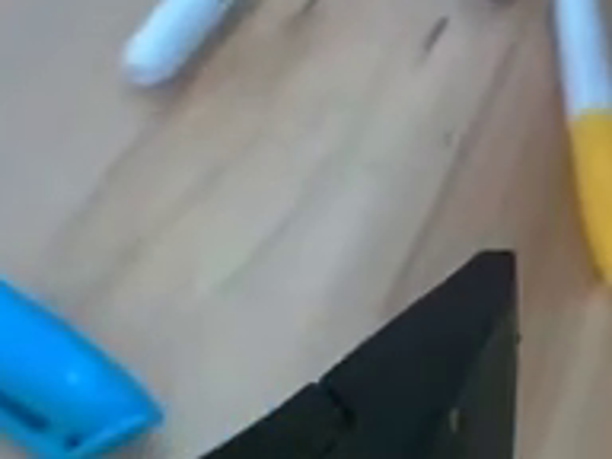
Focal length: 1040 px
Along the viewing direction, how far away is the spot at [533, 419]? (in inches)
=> 6.7 inches
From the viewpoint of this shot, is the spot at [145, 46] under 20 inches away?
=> Yes
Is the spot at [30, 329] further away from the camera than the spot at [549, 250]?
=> No
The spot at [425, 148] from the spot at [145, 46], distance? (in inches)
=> 2.2 inches
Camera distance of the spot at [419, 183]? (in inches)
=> 7.8 inches
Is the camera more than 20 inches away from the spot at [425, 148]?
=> No
